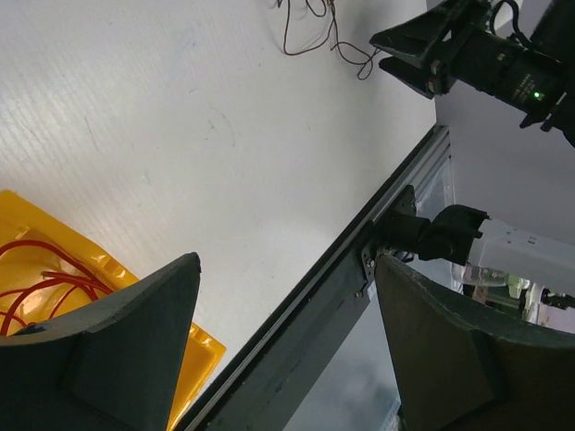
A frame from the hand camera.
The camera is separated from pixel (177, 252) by 327 mm.
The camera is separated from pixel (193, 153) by 324 mm.
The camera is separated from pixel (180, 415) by 262 mm.
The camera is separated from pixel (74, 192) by 256 mm.
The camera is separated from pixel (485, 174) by 796 mm.
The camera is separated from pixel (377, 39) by 441 mm.
